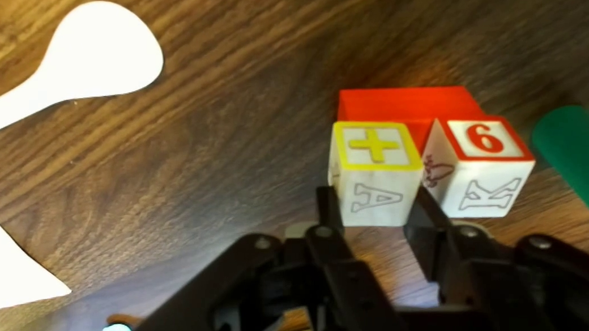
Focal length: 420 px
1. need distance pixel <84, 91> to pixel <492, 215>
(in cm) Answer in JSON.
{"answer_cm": 17.8}
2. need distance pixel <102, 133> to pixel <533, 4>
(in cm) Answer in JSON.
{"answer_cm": 20.2}
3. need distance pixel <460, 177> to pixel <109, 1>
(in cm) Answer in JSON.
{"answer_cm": 15.1}
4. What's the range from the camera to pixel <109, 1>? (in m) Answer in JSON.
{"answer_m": 0.164}
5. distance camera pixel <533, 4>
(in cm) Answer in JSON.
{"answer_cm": 17.4}
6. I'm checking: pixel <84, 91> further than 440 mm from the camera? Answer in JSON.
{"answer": false}
